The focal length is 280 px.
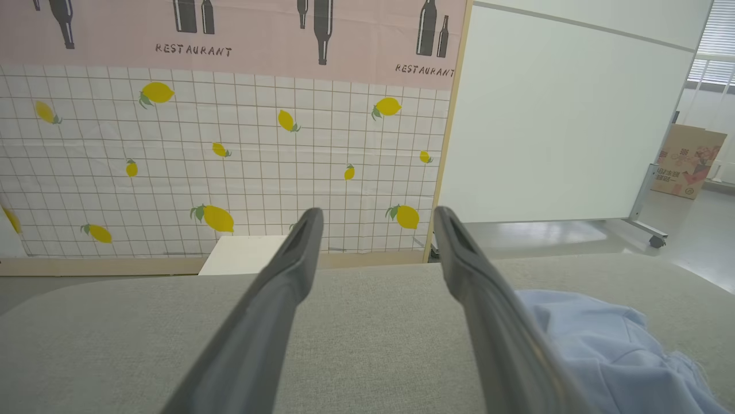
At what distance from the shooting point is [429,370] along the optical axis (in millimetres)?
265

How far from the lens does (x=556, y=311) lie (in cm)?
24.8

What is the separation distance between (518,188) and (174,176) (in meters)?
1.276

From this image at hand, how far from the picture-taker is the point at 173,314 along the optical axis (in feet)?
1.020

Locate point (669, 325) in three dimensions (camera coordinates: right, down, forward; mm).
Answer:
(392, 167, 337)

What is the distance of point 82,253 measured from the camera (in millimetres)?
811

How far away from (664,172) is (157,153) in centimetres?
318.1

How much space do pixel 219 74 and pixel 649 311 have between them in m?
0.948

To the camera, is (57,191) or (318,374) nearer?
(318,374)

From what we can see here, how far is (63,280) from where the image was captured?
2.690ft

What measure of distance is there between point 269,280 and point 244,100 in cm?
76.6

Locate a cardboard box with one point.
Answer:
(688, 161)

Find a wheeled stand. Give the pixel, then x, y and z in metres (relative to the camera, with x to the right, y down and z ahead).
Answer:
(575, 115), at (0.853, -0.327, 1.124)

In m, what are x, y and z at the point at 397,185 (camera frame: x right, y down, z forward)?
(0.098, -0.035, 0.900)

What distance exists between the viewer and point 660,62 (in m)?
1.099

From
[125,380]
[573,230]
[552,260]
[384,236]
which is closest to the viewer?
[125,380]

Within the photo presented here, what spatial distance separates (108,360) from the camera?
25.3 centimetres

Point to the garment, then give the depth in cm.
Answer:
(608,351), 20.4 cm

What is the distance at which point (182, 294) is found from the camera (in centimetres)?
34.5

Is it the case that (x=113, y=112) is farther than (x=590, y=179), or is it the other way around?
(x=590, y=179)
